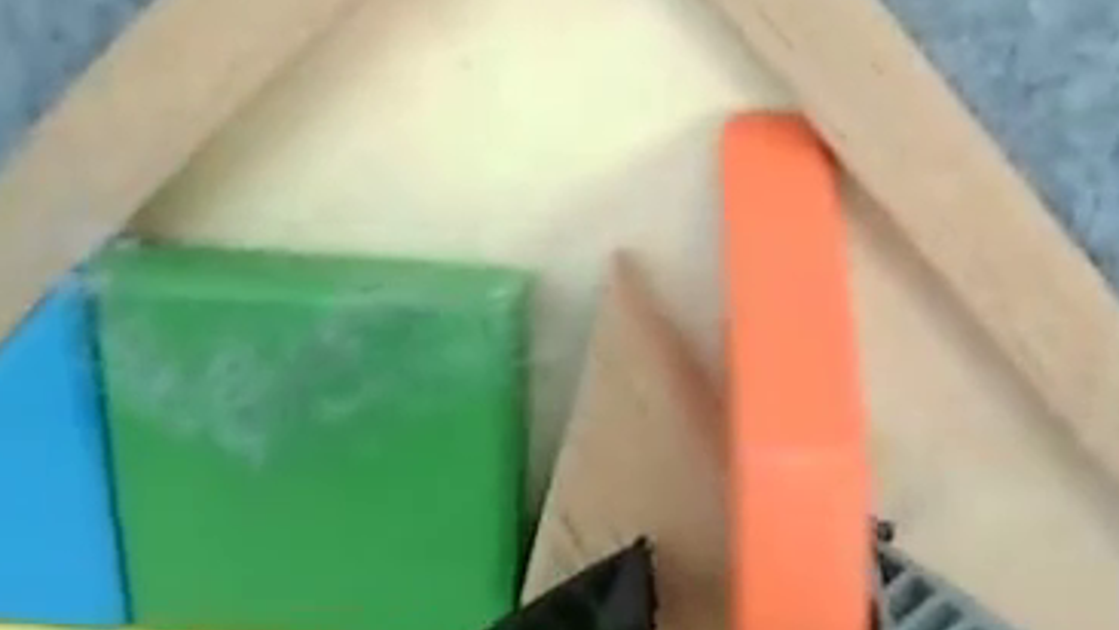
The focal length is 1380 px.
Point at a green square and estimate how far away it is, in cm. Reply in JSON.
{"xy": [313, 411], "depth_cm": 11.8}
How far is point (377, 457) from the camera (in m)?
0.119
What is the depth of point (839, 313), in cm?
9.9
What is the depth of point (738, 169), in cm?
10.9
